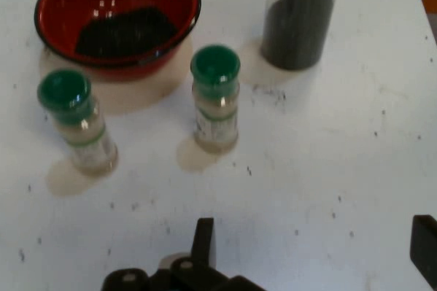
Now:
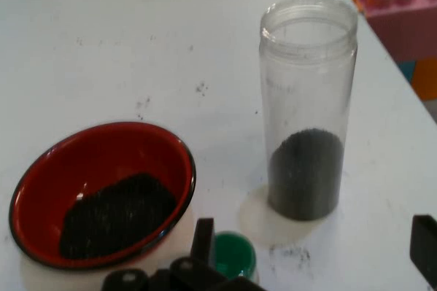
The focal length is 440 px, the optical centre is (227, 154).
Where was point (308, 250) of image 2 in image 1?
[285, 93]
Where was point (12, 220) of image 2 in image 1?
[37, 15]
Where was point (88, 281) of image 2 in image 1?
[96, 85]
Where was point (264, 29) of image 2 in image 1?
out of view
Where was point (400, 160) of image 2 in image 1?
[383, 35]
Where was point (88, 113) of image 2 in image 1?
out of view
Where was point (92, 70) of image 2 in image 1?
out of view
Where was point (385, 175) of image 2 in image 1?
[367, 45]
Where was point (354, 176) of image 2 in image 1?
[339, 42]
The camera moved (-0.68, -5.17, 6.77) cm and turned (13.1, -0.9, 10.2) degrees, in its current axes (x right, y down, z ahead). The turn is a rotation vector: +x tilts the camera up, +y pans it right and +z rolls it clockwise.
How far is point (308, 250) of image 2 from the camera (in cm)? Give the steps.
Same point in image 1: (285, 93)
Lens distortion: small
Without the rotation = (285, 93) rotated by (-13.1, 0.9, -10.2) degrees = (289, 184)
Shift in y = 184 - 250 = -66 px
Pixels from centre = 184 - 154 = 30 px
Depth = (focal length × move down - pixels from centre × move ahead) / shift = (440 × (-5.17) - 30 × 6.77) / (-66) = (-2274.8 - 203.1) / (-66) = -2477.9 / (-66) = 37.5 cm
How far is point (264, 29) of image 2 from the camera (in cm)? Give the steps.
Same point in image 1: out of view, so can't triangulate
Depth by eye ≈ 28.6 cm
